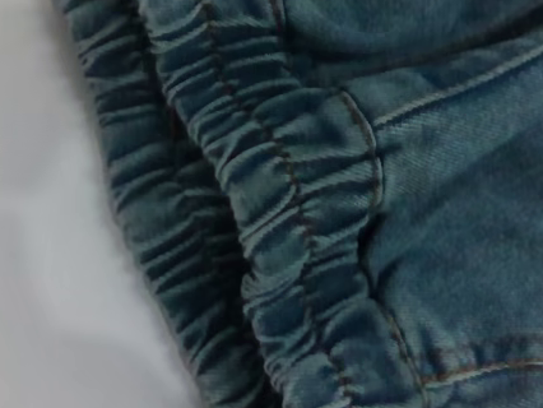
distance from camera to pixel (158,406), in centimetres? Roughly 20.8 centimeters.
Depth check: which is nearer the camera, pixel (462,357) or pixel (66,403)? Pixel (66,403).
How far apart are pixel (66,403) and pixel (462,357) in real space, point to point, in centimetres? Roughly 11.4 centimeters.
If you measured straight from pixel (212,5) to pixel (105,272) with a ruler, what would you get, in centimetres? Roughly 8.0 centimeters.
